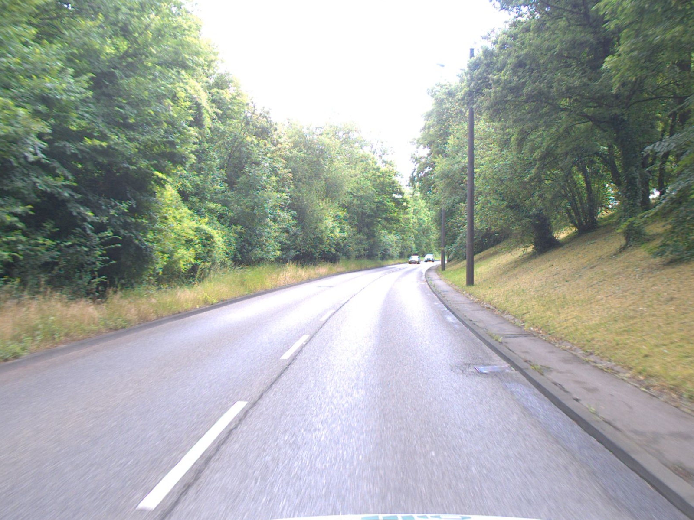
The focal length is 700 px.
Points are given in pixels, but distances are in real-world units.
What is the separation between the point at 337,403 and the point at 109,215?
9432 mm

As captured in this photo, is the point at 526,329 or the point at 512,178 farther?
the point at 512,178

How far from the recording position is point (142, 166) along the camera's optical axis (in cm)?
1421

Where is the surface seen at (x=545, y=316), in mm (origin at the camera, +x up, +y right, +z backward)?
(-1107, 4036, -14104)

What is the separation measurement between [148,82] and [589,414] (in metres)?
11.4

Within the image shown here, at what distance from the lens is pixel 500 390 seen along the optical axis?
8120 mm

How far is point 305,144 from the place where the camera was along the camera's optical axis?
44100 mm

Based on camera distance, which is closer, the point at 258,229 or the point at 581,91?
the point at 581,91

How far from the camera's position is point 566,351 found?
10.3 m

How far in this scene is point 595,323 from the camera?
11.7 m

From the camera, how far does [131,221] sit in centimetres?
1524

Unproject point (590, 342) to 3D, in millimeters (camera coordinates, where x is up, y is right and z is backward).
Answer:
(-1224, 3775, -10710)

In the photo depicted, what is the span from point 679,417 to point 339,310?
45.4ft

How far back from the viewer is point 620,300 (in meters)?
13.0

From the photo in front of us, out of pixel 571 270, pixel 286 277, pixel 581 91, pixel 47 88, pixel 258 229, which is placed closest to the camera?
pixel 47 88

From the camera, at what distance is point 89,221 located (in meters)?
15.1

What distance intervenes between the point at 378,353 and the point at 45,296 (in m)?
6.79

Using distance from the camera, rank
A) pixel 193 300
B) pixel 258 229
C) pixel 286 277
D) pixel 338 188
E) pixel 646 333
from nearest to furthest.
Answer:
1. pixel 646 333
2. pixel 193 300
3. pixel 258 229
4. pixel 286 277
5. pixel 338 188

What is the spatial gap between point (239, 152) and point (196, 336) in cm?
1953

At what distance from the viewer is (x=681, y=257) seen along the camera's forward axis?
47.0 feet

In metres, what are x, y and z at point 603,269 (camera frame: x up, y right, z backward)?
(-0.22, 6.56, -17.57)

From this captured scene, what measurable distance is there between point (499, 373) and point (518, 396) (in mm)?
1612

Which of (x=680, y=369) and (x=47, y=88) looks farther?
(x=47, y=88)
